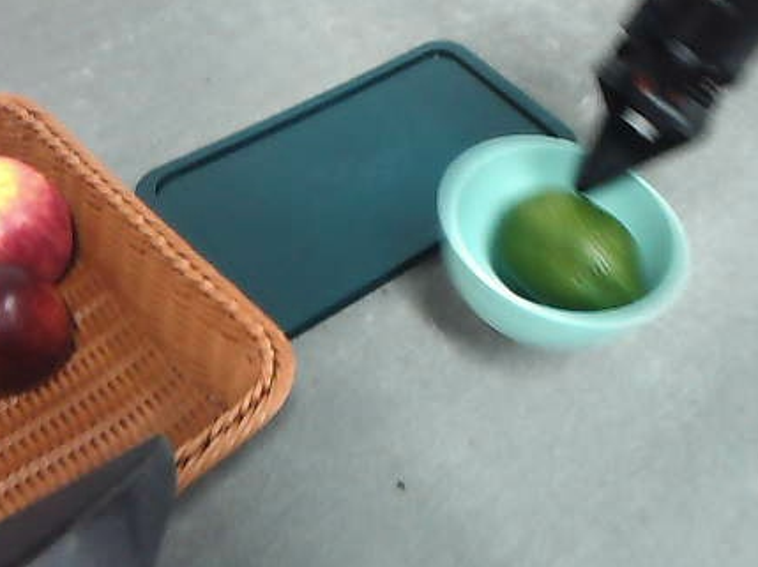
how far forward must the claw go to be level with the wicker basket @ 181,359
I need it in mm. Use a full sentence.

The approach-axis offset between the TCP and the wicker basket @ 181,359 is 279 mm.

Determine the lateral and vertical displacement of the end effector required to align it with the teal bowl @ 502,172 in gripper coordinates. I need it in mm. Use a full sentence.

The in-plane displacement from the gripper axis to the teal bowl @ 502,172 amounts to 14 mm to the right and 39 mm down.

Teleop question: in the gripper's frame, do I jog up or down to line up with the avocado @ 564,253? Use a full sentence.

In the gripper frame, pointing straight at the avocado @ 564,253 requires the gripper to move down.

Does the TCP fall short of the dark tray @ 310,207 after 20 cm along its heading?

yes

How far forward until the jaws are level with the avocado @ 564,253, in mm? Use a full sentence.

Along the gripper's pointing direction, the avocado @ 564,253 lies ahead of the fingertips by 293 mm.

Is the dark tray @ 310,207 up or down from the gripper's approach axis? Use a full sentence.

For pointing at the dark tray @ 310,207, the required vertical shift in gripper coordinates is down.

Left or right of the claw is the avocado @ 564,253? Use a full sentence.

From the hand's current position, the avocado @ 564,253 is to the right.

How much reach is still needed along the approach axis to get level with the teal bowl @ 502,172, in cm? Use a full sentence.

Along the gripper's pointing direction, the teal bowl @ 502,172 lies ahead of the fingertips by 33 cm.

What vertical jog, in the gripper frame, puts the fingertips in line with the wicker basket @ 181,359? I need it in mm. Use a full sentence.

In the tool frame, the vertical correction needed to align with the wicker basket @ 181,359 is 128 mm down.

